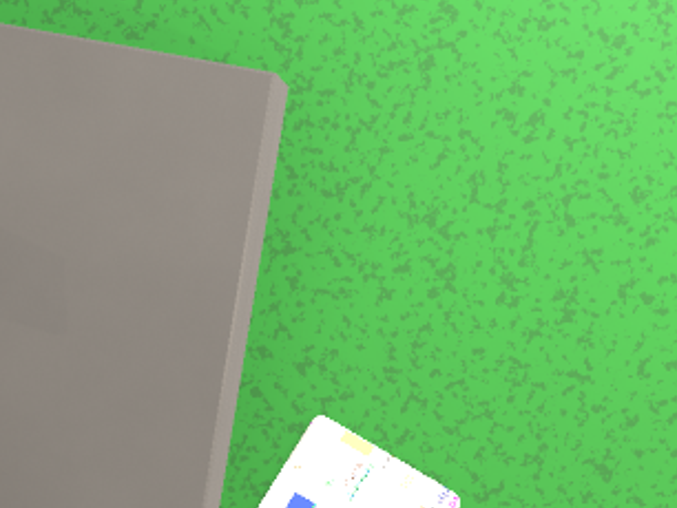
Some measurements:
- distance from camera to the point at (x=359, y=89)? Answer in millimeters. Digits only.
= 237
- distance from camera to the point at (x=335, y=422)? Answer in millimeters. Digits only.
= 246
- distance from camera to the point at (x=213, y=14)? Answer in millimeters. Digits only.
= 236
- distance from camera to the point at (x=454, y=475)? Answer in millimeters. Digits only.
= 247
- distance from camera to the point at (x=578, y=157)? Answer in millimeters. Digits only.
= 236
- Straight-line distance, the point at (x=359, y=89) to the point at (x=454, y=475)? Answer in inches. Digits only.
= 4.8
